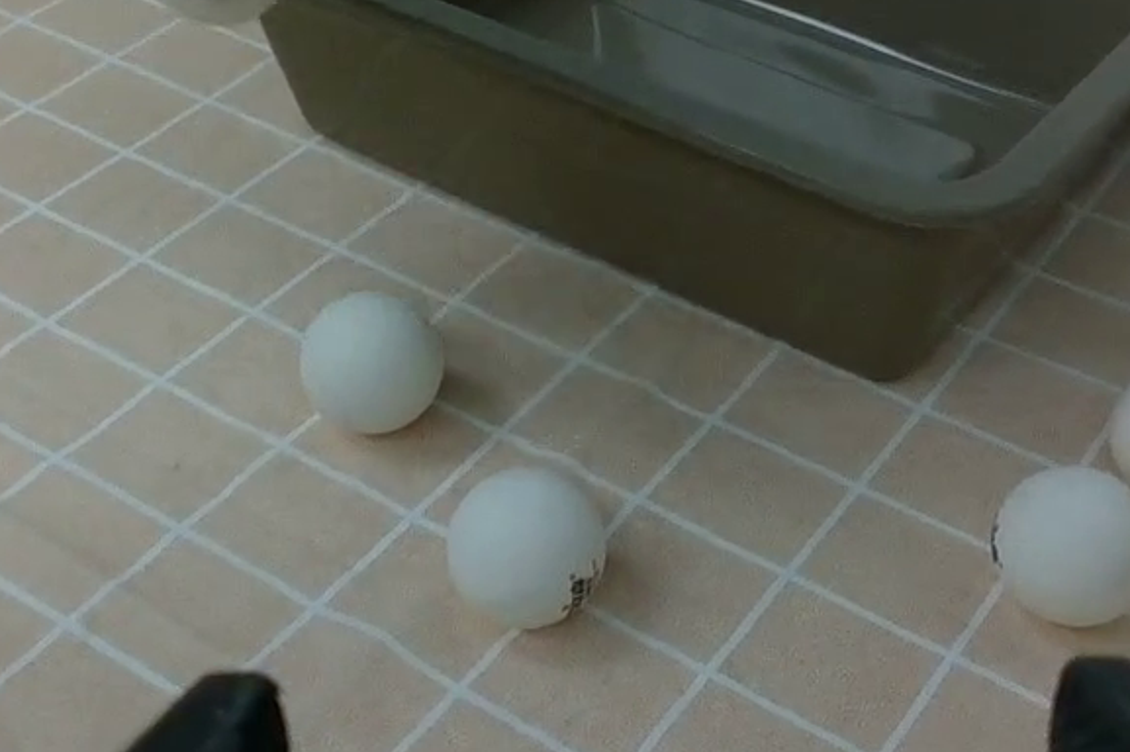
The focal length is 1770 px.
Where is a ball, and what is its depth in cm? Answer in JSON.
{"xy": [1074, 529], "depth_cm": 43.1}
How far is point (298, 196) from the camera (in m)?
0.59
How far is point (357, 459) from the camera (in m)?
0.50
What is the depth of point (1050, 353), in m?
0.53
